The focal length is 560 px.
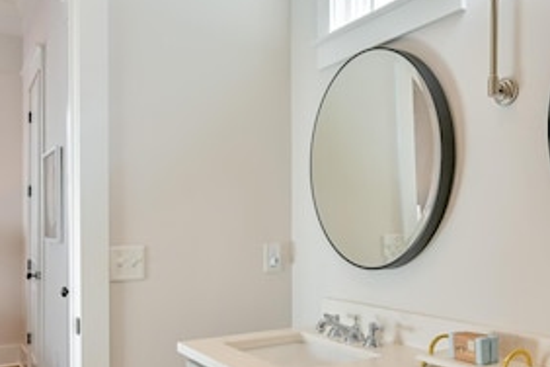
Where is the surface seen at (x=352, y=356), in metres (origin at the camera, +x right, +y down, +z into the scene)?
(0.24, 0.53, 1.66)

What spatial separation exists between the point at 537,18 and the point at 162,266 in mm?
1496

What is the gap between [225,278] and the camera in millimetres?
2228

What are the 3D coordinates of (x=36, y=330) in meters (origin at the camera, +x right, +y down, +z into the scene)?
(-1.73, 1.13, 4.54)

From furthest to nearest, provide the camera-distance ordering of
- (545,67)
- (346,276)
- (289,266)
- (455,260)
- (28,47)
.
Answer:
1. (28,47)
2. (289,266)
3. (346,276)
4. (455,260)
5. (545,67)

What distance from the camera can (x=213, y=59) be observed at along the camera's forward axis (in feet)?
7.53

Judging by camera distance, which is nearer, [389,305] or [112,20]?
[389,305]

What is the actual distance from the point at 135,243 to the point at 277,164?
64cm

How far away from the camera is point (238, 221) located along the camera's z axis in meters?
2.28

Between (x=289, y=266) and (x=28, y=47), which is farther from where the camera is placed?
(x=28, y=47)

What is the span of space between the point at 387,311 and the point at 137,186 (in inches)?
38.9

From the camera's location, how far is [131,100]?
84.3 inches

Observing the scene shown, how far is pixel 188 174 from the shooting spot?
2.21m

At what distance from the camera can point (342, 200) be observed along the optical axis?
2.01m

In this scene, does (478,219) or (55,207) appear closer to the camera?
(478,219)

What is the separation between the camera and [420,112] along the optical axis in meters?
1.65

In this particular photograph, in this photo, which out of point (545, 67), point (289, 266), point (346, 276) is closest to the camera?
point (545, 67)

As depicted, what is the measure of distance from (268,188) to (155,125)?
0.48 metres

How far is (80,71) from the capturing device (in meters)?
2.05

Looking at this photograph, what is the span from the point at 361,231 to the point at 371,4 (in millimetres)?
879

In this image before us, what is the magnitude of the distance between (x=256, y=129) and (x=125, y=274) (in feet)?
2.45

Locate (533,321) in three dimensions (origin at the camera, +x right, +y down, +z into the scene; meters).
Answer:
(0.63, 0.34, 1.25)

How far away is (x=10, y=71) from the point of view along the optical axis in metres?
5.53
